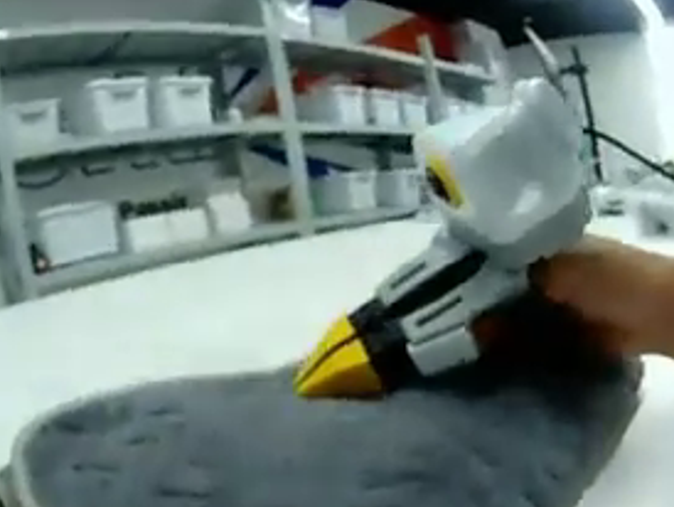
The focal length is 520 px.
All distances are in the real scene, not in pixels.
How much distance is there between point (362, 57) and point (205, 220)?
158.0 centimetres

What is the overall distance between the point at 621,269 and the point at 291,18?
2.98m

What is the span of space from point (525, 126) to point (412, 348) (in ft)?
0.42

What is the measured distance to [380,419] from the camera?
0.24 meters

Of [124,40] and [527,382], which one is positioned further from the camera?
[124,40]

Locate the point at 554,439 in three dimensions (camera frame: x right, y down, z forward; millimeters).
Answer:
(104, 76, 215)

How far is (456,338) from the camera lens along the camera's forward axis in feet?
0.86

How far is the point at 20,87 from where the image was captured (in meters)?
2.21

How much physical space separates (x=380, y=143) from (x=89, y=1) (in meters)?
2.28

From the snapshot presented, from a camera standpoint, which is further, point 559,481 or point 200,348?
point 200,348

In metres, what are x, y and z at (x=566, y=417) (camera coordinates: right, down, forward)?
(0.119, 0.072, 0.234)

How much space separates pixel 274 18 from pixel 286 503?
9.668ft

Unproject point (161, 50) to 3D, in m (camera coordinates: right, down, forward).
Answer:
(-0.852, -1.127, 2.545)

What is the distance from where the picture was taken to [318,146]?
3.59 metres

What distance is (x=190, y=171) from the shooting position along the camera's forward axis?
2965 millimetres

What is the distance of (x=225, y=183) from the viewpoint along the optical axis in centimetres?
304.1

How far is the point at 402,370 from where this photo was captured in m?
0.27

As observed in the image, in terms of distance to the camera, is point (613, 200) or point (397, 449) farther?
point (613, 200)

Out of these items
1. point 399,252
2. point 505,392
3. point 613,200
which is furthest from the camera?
point 613,200

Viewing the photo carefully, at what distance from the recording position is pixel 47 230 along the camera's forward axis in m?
2.04

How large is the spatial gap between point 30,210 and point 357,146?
2347 mm

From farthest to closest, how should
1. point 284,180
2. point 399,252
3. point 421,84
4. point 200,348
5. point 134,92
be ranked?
point 421,84 → point 284,180 → point 134,92 → point 399,252 → point 200,348

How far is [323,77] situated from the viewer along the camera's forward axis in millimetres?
3649
